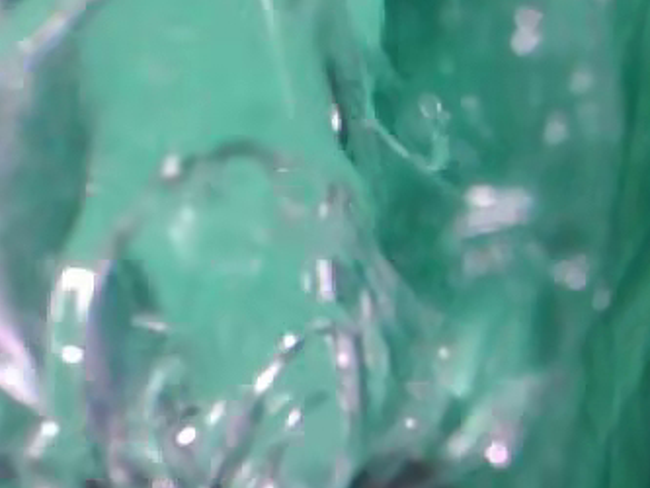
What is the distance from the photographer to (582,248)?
0.404 metres

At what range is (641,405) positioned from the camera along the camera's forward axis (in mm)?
395

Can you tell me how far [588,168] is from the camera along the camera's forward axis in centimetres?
40.4

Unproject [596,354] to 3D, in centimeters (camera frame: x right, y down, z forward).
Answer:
(10.7, 4.3, 40.2)

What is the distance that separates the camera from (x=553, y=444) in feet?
1.335

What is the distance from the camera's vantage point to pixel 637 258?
39.8cm

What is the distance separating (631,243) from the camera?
0.399 m

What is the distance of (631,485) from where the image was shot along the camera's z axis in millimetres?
396

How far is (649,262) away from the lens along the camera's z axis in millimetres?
396
